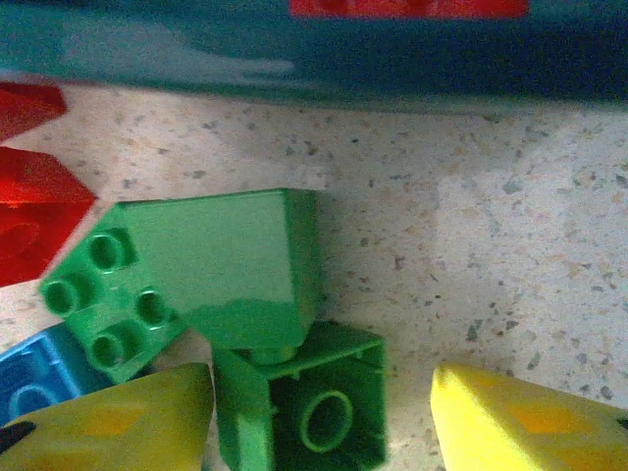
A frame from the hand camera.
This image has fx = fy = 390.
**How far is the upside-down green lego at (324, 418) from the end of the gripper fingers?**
9 millimetres

